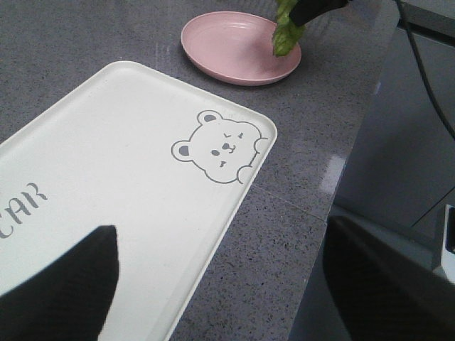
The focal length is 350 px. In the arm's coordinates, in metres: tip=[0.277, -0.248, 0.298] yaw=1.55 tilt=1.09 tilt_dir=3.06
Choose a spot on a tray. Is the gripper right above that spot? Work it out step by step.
Tray: pixel (141, 152)
Going straight down, the gripper lands: below the picture
Offset right in the picture ≈ -0.061 m
Offset up in the picture ≈ 0.225 m
Picture right, in the arm's axes = (cos(yaw), sin(yaw)) = (cos(1.55), sin(1.55)) = (0.021, 1.000)
Picture up, in the arm's axes = (-sin(yaw), cos(yaw)) = (-1.000, 0.021)
Move = offset right * picture right + offset up * picture up = -0.061 * (0.021, 1.000) + 0.225 * (-1.000, 0.021) = (-0.226, -0.056) m
Goal = tip + move = (0.277, -0.248) + (-0.226, -0.056) = (0.051, -0.304) m
Distance to move = sqrt((-0.226)^2 + (-0.056)^2) = 0.233 m
Lined up (within 0.02 m)? 0.233 >= 0.02, so no
